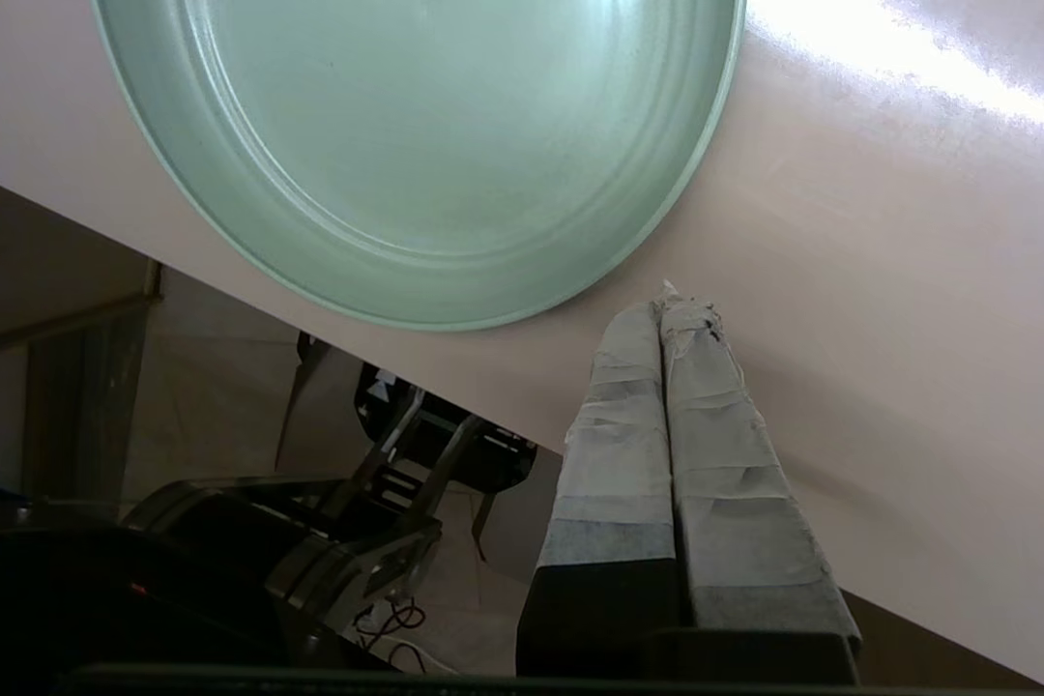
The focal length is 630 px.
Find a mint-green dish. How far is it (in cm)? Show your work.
Position in the image: (435, 151)
Endpoints: (165, 165), (696, 165)
Size in the image = 696 − 165 = 531 px
Physical size ≈ 17.0 cm
Distance = focal length × physical size / size in the image = 630 × 17.0 / 531 = 20.2 cm
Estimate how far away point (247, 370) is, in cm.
130.1
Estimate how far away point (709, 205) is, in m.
0.199
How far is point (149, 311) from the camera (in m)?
1.258
